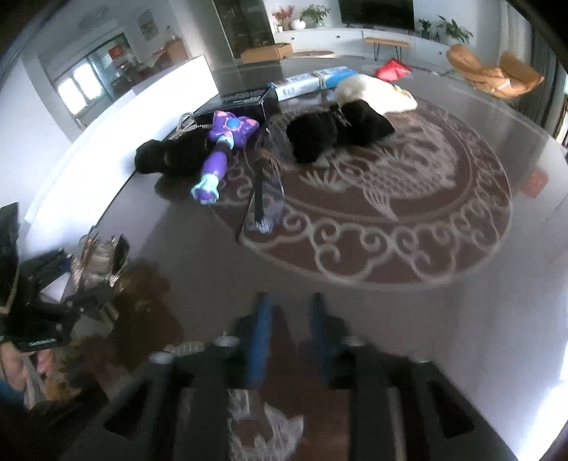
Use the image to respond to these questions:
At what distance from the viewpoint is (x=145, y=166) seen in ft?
0.723

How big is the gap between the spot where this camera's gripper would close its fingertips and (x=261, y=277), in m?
0.029

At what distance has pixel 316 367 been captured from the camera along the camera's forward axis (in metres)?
0.111

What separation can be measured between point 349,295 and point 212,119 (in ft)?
0.841

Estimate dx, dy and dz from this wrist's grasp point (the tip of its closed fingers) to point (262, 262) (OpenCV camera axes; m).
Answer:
(-0.018, -0.023, 0.022)

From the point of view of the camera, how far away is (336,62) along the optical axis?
359 mm

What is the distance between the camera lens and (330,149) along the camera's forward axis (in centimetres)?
19.7

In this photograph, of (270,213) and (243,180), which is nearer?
(270,213)

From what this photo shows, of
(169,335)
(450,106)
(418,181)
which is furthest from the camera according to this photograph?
(450,106)

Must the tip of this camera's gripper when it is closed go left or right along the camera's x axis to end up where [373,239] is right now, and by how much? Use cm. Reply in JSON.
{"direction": "right", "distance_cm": 5.8}

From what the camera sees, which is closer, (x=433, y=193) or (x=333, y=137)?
(x=433, y=193)

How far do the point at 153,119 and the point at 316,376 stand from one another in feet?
1.312

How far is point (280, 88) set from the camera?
257 mm

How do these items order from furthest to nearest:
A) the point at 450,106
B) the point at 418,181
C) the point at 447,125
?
the point at 450,106 > the point at 447,125 > the point at 418,181

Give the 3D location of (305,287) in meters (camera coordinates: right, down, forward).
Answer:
(0.011, 0.028, 0.137)

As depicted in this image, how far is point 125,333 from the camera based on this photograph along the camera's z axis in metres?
0.144

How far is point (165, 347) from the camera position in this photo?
132mm

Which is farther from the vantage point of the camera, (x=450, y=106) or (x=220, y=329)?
(x=450, y=106)

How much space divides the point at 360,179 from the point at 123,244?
254 millimetres

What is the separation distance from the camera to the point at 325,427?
91 mm

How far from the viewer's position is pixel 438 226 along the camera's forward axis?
13.6 cm

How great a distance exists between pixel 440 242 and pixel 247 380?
0.149 m

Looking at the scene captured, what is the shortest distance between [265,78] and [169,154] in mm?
299

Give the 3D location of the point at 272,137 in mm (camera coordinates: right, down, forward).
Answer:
(-17, -119, 225)

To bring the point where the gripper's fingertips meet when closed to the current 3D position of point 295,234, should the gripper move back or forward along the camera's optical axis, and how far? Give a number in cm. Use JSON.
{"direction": "forward", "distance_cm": 2.8}

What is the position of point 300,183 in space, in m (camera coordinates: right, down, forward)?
(0.011, -0.051, 0.181)

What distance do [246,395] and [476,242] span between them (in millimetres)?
195
